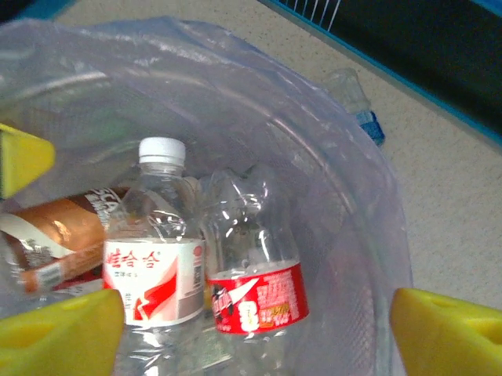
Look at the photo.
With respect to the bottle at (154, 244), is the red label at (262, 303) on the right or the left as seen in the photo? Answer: right
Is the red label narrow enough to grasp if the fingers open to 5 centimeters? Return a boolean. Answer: true
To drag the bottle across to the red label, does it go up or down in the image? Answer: down
